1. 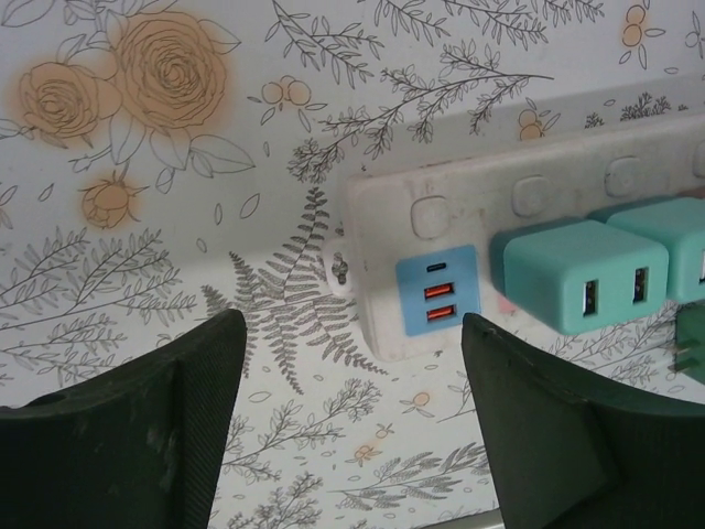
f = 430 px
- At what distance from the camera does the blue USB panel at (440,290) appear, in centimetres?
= 17.7
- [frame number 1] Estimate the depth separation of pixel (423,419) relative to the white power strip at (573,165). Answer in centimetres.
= 6.0
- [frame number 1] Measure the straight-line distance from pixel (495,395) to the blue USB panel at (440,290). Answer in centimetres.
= 6.9
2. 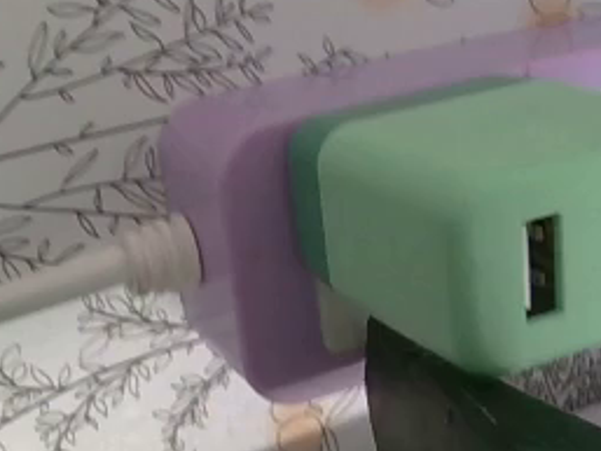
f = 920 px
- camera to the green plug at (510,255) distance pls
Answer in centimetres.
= 10.7
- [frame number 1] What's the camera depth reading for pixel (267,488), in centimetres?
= 22.6
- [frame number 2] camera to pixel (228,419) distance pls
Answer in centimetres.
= 18.5
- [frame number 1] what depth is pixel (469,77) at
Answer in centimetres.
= 18.3
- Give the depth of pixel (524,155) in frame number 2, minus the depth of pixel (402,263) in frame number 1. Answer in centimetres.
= -5.8
